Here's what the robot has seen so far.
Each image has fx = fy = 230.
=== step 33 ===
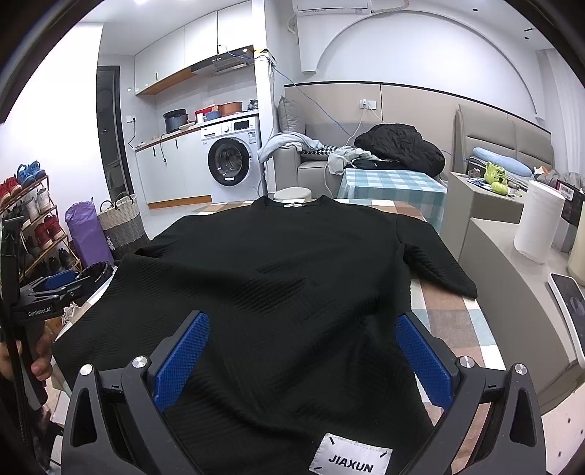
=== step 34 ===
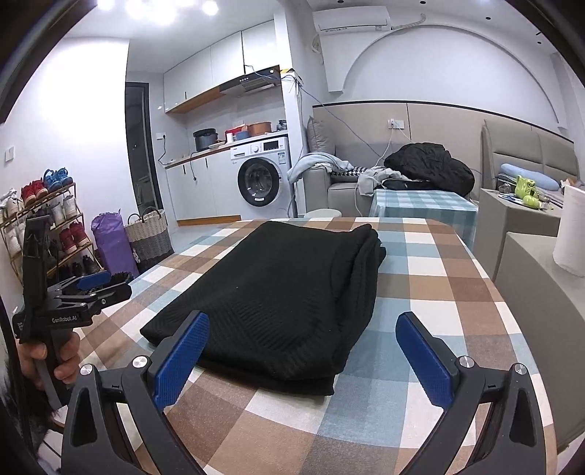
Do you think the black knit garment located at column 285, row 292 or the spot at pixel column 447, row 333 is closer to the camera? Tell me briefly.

the spot at pixel column 447, row 333

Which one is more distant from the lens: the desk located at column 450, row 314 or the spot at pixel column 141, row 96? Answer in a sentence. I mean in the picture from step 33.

The spot at pixel column 141, row 96 is deeper.

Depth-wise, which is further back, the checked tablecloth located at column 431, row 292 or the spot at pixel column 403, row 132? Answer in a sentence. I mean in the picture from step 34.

That's the spot at pixel column 403, row 132.

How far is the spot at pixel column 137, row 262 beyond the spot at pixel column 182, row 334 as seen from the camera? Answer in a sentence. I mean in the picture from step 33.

My estimate is 192mm.

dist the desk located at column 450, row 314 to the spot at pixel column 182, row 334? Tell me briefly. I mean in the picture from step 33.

About 298mm.

